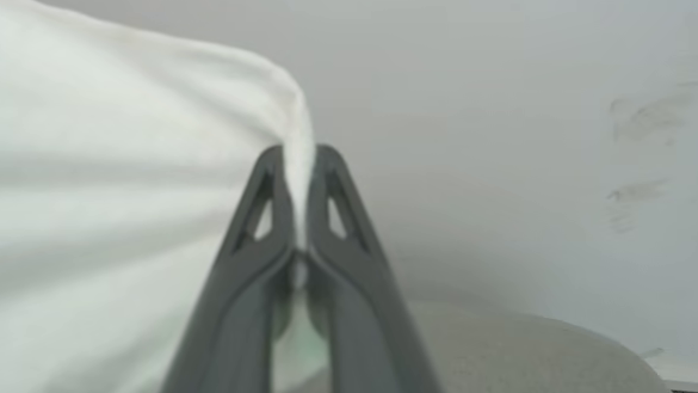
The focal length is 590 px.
Please report the distance between the lens and the spot at pixel (328, 128). In cm, please. No need to be exact.

52 centimetres

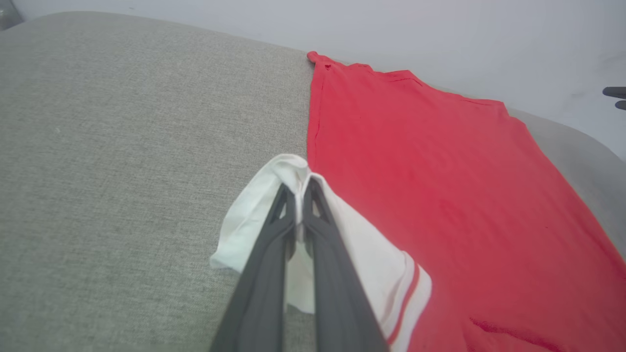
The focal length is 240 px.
Please report the distance between the lens and the spot at pixel (330, 98). In cm, please. No need to be exact.

29 centimetres

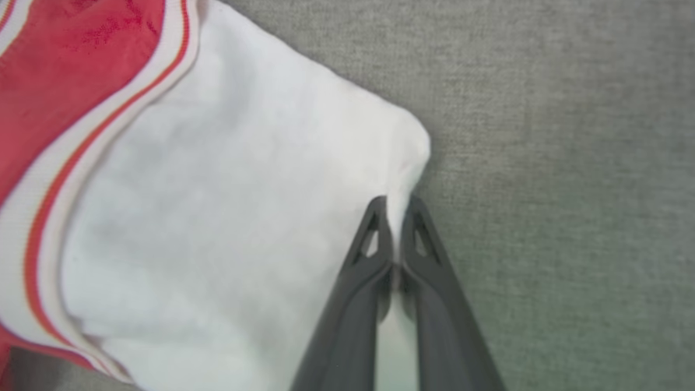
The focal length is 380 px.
Please report the distance between the lens and the spot at pixel (19, 93). In cm, please. No need to be exact.

14 centimetres

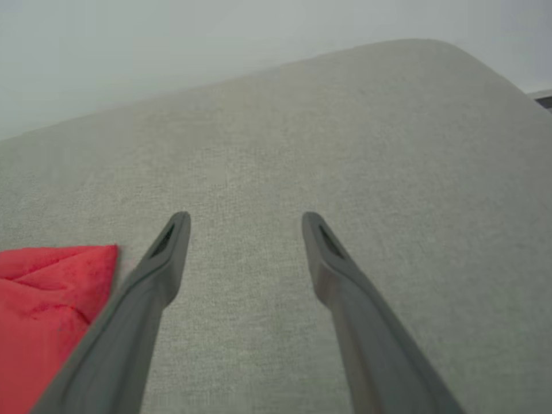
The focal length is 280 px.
Please report the distance between the lens and the spot at pixel (374, 342). In cm, please. No need to be exact.

6 centimetres

